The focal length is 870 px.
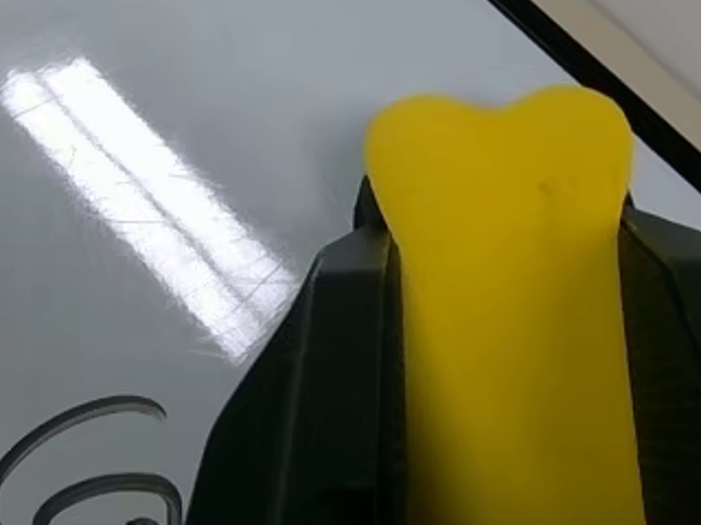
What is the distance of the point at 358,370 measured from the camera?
69 mm

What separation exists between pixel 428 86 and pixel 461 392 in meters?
0.045

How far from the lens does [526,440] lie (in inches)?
3.47

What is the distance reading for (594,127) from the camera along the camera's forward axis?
0.098 m

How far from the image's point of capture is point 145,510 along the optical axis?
0.105 metres

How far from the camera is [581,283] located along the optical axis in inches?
3.61

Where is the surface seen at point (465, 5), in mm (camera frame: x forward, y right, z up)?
(117, 16, 36)

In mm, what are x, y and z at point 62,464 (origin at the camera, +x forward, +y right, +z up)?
(106, -33, -23)

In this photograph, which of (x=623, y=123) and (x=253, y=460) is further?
(x=623, y=123)

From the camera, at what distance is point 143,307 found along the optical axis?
0.111 metres

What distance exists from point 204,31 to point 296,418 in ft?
0.222

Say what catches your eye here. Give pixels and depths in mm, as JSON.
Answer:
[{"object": "eraser", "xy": [520, 344], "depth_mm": 90}, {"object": "spiral", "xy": [82, 517], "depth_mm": 105}]

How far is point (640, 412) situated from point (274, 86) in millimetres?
63

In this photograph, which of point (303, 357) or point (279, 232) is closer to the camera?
point (303, 357)

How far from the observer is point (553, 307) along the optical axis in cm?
9.1

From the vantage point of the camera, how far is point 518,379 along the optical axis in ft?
0.293

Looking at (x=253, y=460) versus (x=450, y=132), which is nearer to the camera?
(x=253, y=460)

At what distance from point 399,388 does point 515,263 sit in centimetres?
2.3
